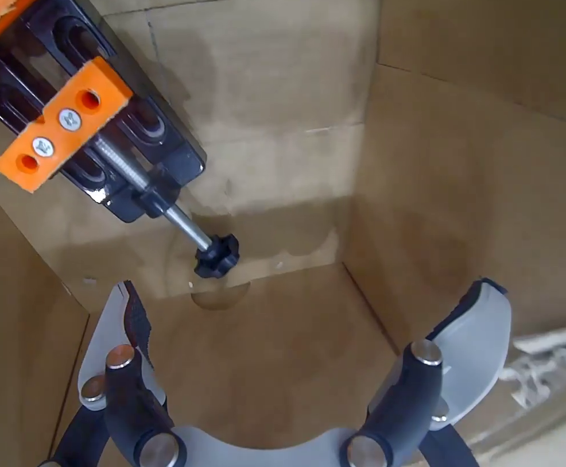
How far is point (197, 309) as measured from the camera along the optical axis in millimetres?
206

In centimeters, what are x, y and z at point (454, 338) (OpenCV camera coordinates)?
(5.0, 3.1, 8.1)

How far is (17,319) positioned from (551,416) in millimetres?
252

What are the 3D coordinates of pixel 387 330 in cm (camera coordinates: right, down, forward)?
(6.9, 6.7, 18.5)

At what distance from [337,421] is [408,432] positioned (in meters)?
0.097

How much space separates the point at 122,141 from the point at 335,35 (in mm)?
120

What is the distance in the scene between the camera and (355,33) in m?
0.150

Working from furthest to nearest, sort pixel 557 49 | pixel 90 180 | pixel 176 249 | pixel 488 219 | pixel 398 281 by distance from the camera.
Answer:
pixel 176 249, pixel 398 281, pixel 90 180, pixel 488 219, pixel 557 49

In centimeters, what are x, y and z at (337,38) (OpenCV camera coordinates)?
(2.8, -10.0, 15.0)

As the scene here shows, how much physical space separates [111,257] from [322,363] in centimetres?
16.3

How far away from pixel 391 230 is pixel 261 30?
126 mm

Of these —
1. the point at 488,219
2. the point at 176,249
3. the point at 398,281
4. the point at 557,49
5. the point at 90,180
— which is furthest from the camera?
the point at 176,249

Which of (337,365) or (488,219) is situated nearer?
(488,219)

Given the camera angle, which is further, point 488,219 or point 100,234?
point 100,234

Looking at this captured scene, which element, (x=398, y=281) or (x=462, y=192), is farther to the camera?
(x=398, y=281)

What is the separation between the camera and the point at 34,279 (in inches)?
6.51

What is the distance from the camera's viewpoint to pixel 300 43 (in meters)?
0.147

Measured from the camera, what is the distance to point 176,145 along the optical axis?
136mm

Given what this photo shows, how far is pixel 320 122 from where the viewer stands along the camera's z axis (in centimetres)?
17.4

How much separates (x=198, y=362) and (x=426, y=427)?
0.143 m

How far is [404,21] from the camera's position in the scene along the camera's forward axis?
12.8 centimetres

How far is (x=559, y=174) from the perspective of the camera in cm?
7.9

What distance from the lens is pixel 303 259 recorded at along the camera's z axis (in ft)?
0.772
